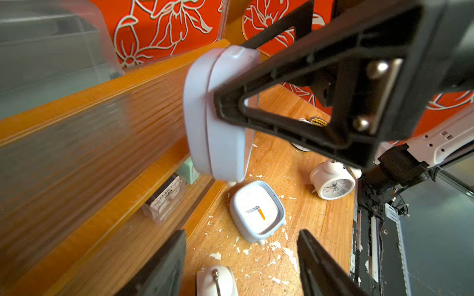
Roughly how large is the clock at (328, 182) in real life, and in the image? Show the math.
True size ≈ 7.9 cm
Opposite edges: (315, 191), (347, 170)
Size in pixels = sqrt((347 - 315)^2 + (191 - 170)^2) = 38 px
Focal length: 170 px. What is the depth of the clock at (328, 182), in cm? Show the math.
Depth = focal length * true size / size in pixels = 170 * 7.9 / 38 = 35.3 cm
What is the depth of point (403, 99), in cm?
6.5
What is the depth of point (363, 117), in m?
0.075
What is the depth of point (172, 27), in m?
0.584
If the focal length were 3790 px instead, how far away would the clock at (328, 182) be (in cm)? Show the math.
Depth = focal length * true size / size in pixels = 3790 * 7.9 / 38 = 787.9 cm
